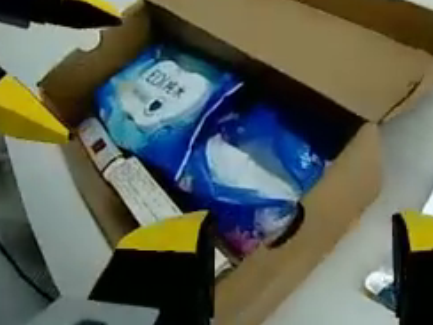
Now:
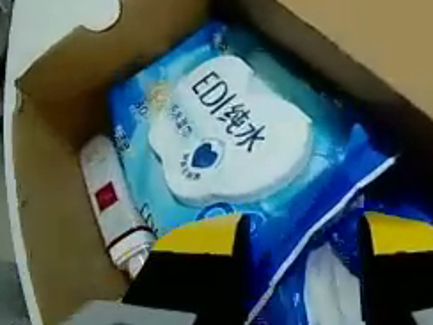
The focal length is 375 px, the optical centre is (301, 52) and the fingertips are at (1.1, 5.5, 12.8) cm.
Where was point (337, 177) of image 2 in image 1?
[217, 96]
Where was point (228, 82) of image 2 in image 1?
[165, 73]
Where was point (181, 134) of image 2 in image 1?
[141, 100]
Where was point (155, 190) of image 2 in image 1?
[128, 132]
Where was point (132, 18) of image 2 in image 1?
[107, 44]
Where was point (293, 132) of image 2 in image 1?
[198, 85]
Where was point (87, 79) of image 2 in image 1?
[81, 83]
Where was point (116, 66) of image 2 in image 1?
[98, 75]
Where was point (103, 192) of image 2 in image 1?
[97, 144]
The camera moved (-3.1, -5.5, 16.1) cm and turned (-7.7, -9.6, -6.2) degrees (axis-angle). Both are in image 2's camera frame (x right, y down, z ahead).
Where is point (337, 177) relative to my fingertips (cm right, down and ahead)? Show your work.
In image 1: (217, 96)
Lens distortion: small
With the camera's turn undone = (217, 96) rotated by (7.7, 9.6, 6.2) degrees = (280, 39)
Disparity in y = 39 - 177 = -138 px
Pixels from centre = 39 - 52 = -13 px
Depth = (focal length * move down - pixels from centre * move ahead) / disparity = (375 * (-5.5) - (-13) * 16.1) / (-138) = (-2062.5 - (-209.3)) / (-138) = -1853.2 / (-138) = 13.4 cm
Right of the camera ~ 1.3 cm
Down from the camera ~ 4.7 cm
Offset = (right, down, depth) - fingertips = (1.3, 4.7, 13.4) - (1.1, 5.5, 12.8) = (0.2, -0.8, 0.6) cm
Between the fingers? maybe
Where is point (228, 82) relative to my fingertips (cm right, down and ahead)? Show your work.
In image 1: (165, 73)
Lens distortion: small
With the camera's turn undone = (165, 73) rotated by (7.7, 9.6, 6.2) degrees = (233, 12)
Disparity in y = 12 - 82 = -70 px
Pixels from centre = 12 - 52 = -40 px
Depth = (focal length * move down - pixels from centre * move ahead) / disparity = (375 * (-5.5) - (-40) * 16.1) / (-70) = (-2062.5 - (-644)) / (-70) = -1418.5 / (-70) = 20.3 cm
Right of the camera ~ -4.1 cm
Down from the camera ~ 1.7 cm
Offset = (right, down, depth) - fingertips = (-4.1, 1.7, 20.3) - (1.1, 5.5, 12.8) = (-5.2, -3.8, 7.5) cm
Between the fingers? no
